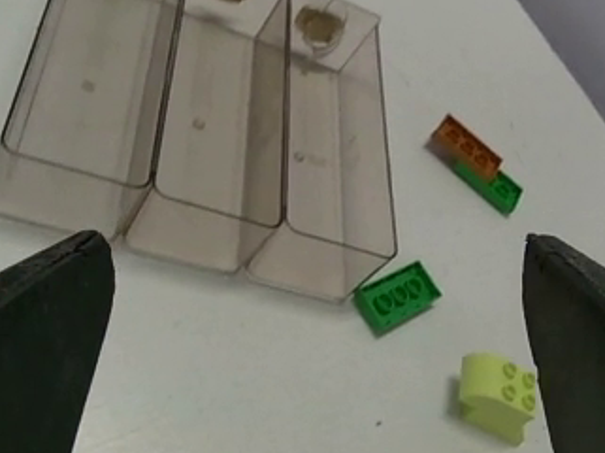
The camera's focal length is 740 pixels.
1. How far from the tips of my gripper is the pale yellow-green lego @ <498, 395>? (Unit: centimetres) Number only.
35.7
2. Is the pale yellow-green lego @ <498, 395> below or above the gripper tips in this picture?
below
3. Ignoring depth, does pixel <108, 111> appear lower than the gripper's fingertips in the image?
no
